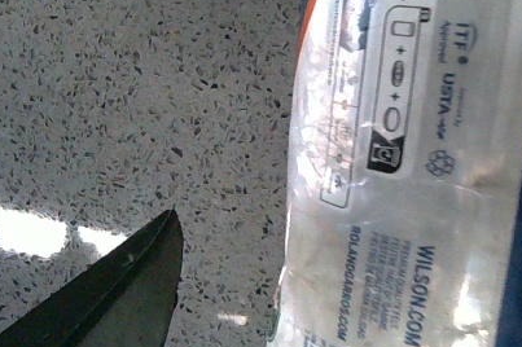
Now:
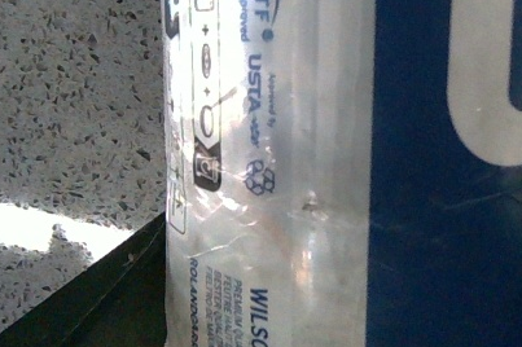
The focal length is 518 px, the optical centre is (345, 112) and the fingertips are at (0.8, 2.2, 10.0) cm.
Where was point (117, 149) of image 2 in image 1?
[154, 146]
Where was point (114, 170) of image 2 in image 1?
[151, 164]
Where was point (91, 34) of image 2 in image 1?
[135, 50]
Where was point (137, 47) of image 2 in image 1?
[174, 61]
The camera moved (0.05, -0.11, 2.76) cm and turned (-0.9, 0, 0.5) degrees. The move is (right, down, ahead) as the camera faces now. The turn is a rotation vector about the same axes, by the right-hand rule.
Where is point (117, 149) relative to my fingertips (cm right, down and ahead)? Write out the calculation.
Same point in image 1: (154, 146)
Lens distortion: small
With the camera's turn undone = (154, 146) rotated by (0.9, 0, -0.5) degrees = (154, 139)
Shift in x = 154 - 117 = 37 px
Pixels from centre = 154 - 345 = -191 px
Depth = (focal length * move right - pixels from centre * move ahead) / shift = (518 * 0.05 - (-191) * 2.76) / 37 = (25.9 - (-527.16)) / 37 = 553.06 / 37 = 14.9 cm
Right of the camera = (x - centre x) * depth / focal length = (117 - 345) * 14.9 / 518 = -6.6 cm
Down from the camera = (y - centre y) * depth / focal length = (149 - 112) * 14.9 / 518 = 1.1 cm
From the fingertips = (right, down, depth) - fingertips = (-6.6, 1.1, 14.9) - (0.8, 2.2, 10.0) = (-7.4, -1.1, 4.9) cm
If I closed now, would that point be between the fingertips? no
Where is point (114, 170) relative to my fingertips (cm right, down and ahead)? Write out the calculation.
Same point in image 1: (151, 164)
Lens distortion: small
With the camera's turn undone = (151, 164) rotated by (0.9, 0, -0.5) degrees = (152, 157)
Shift in x = 152 - 114 = 38 px
Pixels from centre = 152 - 345 = -193 px
Depth = (focal length * move right - pixels from centre * move ahead) / shift = (518 * 0.05 - (-193) * 2.76) / 38 = (25.9 - (-532.68)) / 38 = 558.58 / 38 = 14.7 cm
Right of the camera = (x - centre x) * depth / focal length = (114 - 345) * 14.7 / 518 = -6.6 cm
Down from the camera = (y - centre y) * depth / focal length = (170 - 112) * 14.7 / 518 = 1.6 cm
From the fingertips = (right, down, depth) - fingertips = (-6.6, 1.6, 14.7) - (0.8, 2.2, 10.0) = (-7.4, -0.6, 4.7) cm
If I closed now, would that point be between the fingertips? no
